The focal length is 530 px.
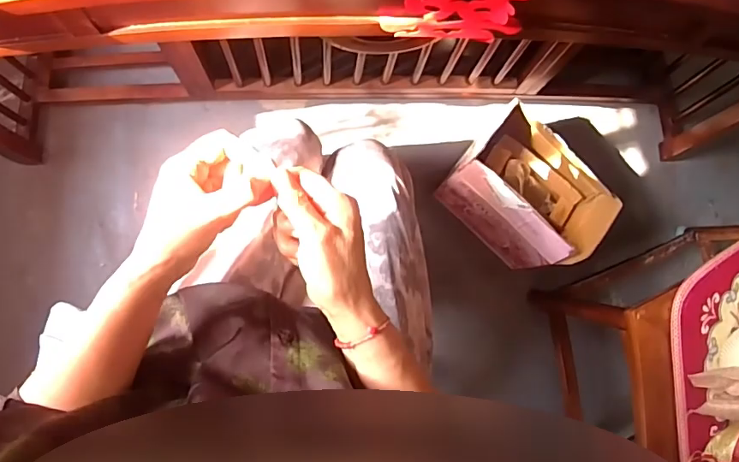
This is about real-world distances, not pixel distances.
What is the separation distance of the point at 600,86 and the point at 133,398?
131.3cm

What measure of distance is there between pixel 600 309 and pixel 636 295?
0.444 metres

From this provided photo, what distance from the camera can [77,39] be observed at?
50.2 cm

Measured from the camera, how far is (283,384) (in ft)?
1.298

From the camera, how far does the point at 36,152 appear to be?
103.4 cm

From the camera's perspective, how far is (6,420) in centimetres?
25.2

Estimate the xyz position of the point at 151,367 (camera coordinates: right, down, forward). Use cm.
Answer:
(-18.2, 12.4, 42.0)

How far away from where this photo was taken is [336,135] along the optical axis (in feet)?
3.758

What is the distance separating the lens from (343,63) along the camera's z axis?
101.0 centimetres

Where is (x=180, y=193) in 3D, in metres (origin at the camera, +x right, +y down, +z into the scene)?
(-0.140, -0.027, 0.372)

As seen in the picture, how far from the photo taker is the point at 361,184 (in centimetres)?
64.4

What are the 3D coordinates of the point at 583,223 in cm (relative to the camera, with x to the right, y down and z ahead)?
(40.8, -0.3, 93.8)

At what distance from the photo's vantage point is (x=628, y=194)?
1232mm

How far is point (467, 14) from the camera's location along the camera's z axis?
1.730ft
